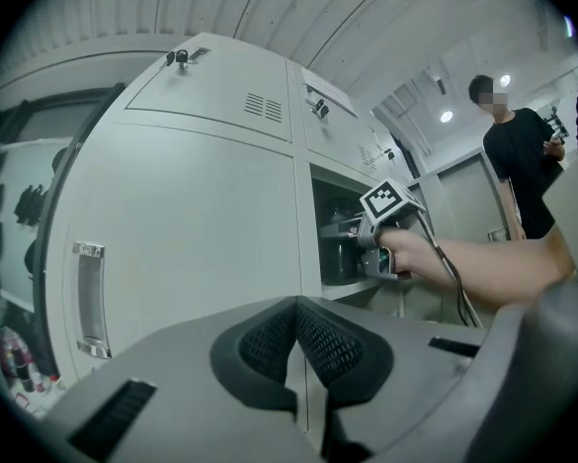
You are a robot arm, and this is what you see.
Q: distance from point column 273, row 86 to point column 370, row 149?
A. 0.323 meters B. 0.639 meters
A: A
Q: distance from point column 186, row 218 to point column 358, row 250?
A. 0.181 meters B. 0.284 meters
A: B
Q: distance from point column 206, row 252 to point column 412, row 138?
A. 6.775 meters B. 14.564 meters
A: A
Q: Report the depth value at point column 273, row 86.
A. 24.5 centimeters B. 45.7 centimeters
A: A
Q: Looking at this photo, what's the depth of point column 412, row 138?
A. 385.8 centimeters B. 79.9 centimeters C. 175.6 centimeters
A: A
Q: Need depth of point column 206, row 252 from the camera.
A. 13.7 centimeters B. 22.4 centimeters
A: A
